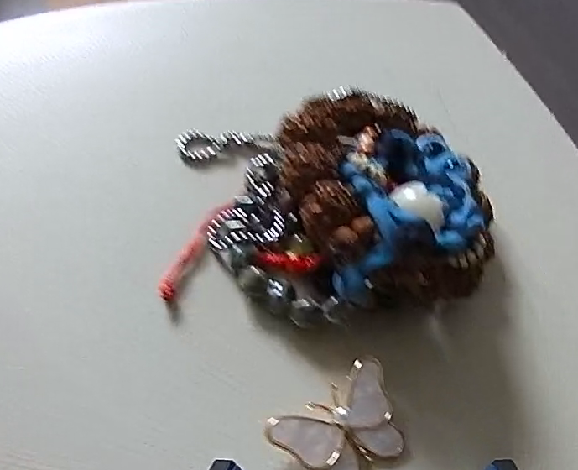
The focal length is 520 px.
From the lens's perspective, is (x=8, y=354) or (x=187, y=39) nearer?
(x=8, y=354)

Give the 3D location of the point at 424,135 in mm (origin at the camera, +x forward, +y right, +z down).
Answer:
(195, 51, -40)

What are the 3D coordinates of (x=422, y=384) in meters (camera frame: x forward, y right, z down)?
(0.154, 0.042, 0.047)

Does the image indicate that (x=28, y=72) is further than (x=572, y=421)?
Yes

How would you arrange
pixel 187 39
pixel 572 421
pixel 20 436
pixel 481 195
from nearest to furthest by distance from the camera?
pixel 20 436 → pixel 572 421 → pixel 481 195 → pixel 187 39

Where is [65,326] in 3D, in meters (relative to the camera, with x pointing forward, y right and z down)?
(0.145, -0.068, 0.025)

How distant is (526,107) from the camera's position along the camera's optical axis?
10.12 inches

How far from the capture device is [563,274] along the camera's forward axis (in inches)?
7.59

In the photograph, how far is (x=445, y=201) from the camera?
16.8 centimetres

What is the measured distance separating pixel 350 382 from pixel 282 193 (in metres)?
0.065

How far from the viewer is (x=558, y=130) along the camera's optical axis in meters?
0.251

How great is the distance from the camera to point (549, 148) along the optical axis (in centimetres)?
24.1

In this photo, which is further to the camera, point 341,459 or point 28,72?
point 28,72

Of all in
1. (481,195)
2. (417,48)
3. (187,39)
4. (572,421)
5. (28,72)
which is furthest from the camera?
(417,48)

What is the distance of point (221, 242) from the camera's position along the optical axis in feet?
0.553

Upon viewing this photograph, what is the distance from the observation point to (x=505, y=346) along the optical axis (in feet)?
0.551

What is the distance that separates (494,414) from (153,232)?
0.129 meters

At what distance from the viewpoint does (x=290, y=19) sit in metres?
0.262

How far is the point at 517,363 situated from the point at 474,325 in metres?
0.021

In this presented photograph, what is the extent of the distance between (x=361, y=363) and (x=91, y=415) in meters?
0.082

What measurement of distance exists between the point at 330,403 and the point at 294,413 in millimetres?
12

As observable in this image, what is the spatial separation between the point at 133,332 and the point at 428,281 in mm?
89

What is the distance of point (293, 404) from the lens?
0.144m
